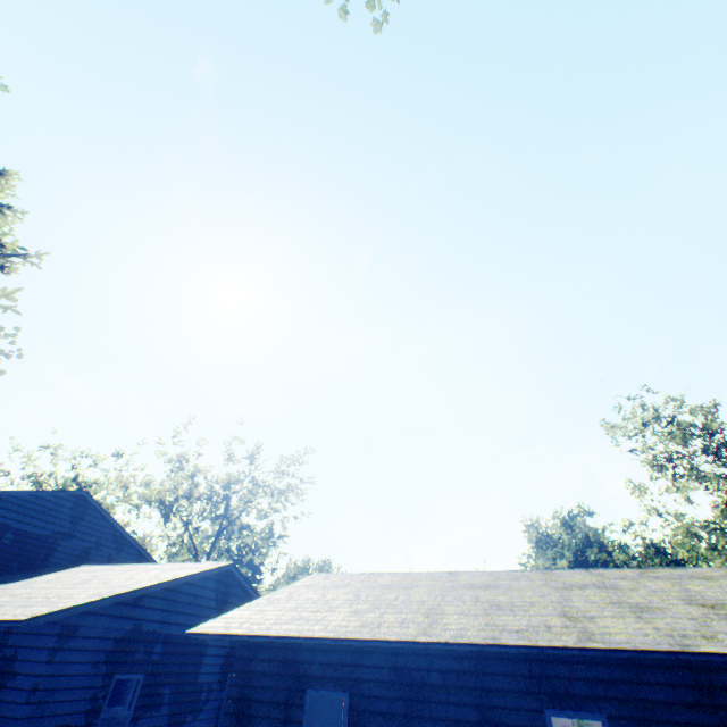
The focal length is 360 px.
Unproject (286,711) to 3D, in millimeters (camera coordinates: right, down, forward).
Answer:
(-1729, 7850, 8195)

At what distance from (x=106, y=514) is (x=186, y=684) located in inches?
452

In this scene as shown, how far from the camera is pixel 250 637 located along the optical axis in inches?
324

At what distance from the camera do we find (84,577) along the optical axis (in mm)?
12383

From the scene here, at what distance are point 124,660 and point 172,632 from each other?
1.60 m

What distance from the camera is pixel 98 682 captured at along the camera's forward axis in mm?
9141

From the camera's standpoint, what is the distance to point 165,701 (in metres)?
10.7

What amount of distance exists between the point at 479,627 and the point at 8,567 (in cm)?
1966

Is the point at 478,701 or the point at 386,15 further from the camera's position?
the point at 386,15

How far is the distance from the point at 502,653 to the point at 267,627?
206 inches

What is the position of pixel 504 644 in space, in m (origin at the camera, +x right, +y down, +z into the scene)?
(2.60, 5.16, 6.68)

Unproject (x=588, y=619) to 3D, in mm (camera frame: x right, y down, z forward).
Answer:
(4662, 5296, 7516)

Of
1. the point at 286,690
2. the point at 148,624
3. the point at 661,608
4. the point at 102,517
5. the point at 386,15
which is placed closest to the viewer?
the point at 661,608

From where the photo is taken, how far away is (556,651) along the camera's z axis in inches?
254

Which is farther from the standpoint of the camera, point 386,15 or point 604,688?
point 386,15

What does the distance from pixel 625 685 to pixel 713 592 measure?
13.1 ft

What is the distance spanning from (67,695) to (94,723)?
118cm

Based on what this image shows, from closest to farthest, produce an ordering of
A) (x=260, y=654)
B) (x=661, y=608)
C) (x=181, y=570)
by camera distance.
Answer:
(x=661, y=608), (x=260, y=654), (x=181, y=570)

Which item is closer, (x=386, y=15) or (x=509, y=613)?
(x=509, y=613)

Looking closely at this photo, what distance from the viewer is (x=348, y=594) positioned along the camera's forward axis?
1099cm

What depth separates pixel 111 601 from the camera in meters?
9.29

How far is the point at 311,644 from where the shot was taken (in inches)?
348

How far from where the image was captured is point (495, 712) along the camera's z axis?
710 centimetres
